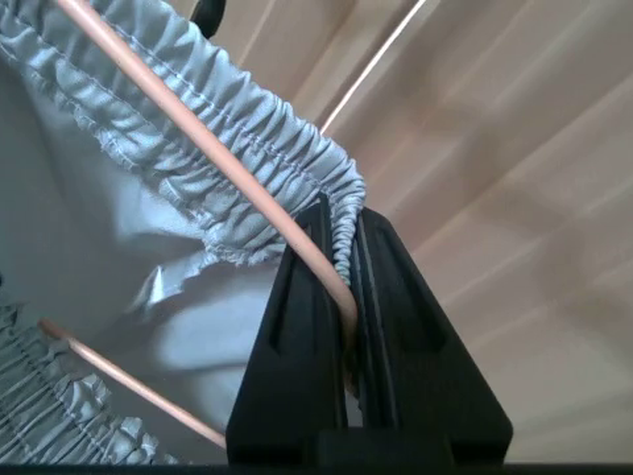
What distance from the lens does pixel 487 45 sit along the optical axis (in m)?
0.556

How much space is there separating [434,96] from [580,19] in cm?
19.0

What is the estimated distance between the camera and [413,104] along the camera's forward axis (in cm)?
63.7

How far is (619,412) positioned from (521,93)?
49.7 centimetres

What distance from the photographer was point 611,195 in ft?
1.810

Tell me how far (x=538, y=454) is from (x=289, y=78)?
788mm

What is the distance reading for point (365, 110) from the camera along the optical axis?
687 millimetres

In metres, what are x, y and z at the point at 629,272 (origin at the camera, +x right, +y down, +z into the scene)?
(0.420, 0.047, 0.572)

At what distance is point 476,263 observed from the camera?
0.684m

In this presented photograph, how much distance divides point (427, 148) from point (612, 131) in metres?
0.233

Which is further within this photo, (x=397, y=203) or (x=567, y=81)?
(x=397, y=203)

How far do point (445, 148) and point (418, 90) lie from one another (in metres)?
0.094

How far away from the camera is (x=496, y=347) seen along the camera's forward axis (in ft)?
2.370

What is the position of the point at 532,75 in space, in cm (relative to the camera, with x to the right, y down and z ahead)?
(27.6, -20.7, 54.6)

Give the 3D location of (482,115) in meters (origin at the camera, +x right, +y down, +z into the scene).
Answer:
(0.231, -0.170, 0.596)

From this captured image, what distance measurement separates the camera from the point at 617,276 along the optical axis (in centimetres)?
58.2

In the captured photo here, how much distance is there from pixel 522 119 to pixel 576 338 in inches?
13.31

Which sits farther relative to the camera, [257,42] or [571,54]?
[257,42]

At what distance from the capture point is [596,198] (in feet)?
1.844

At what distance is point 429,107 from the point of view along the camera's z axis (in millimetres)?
626
